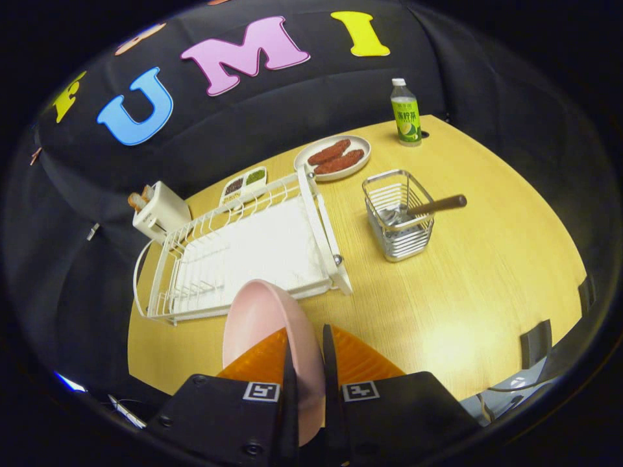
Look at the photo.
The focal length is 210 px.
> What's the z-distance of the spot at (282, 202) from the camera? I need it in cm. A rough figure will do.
I'd say 48 centimeters.
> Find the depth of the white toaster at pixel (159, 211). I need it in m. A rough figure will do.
Around 0.47 meters.
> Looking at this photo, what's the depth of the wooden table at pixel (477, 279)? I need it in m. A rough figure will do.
0.22 meters or so.
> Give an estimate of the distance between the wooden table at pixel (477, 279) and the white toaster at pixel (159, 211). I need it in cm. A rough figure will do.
My estimate is 70 centimeters.
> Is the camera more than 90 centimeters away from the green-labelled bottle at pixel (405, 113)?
no
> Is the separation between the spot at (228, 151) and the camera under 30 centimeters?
no
